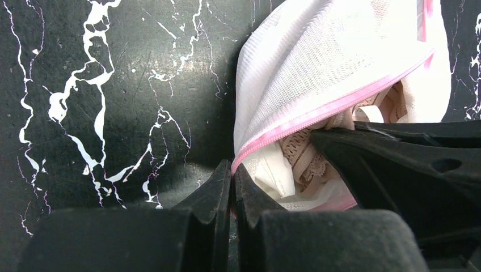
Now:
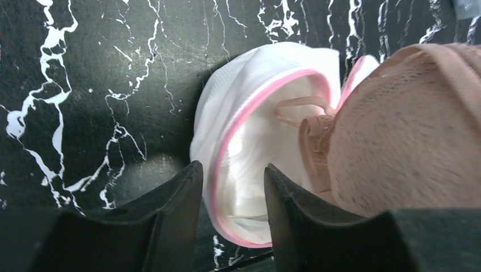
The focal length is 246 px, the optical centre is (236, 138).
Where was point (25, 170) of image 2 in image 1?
[67, 157]
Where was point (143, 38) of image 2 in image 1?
[188, 14]
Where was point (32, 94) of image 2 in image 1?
[74, 75]
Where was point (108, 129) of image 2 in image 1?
[151, 113]
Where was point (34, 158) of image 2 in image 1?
[75, 145]
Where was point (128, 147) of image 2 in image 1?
[172, 134]
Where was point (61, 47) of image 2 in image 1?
[104, 24]
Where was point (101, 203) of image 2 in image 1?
[144, 195]
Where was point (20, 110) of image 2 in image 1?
[63, 91]
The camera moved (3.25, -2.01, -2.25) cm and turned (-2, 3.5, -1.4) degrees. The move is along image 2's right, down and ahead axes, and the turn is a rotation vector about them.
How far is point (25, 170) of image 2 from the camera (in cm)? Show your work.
Same point in image 1: (67, 157)
Lens distortion: small
Corrected for the turn = (67, 157) rotated by (2, -3.5, 1.4) degrees = (44, 145)
Parallax in y = 145 - 170 = -25 px
Pixels from centre = 145 - 138 = 7 px
Depth = (focal length * move down - pixels from centre * move ahead) / parallax = (246 * (-2.01) - 7 * (-2.25)) / (-25) = (-494.46 - (-15.75)) / (-25) = -478.71 / (-25) = 19.1 cm
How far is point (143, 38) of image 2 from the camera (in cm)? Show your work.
Same point in image 1: (188, 14)
Lens distortion: small
Corrected for the turn = (188, 14) rotated by (2, -3.5, 1.4) degrees = (174, 0)
Parallax in y = 0 - 38 = -38 px
Pixels from centre = 0 - 138 = -138 px
Depth = (focal length * move down - pixels from centre * move ahead) / parallax = (246 * (-2.01) - (-138) * (-2.25)) / (-38) = (-494.46 - 310.5) / (-38) = -804.96 / (-38) = 21.2 cm
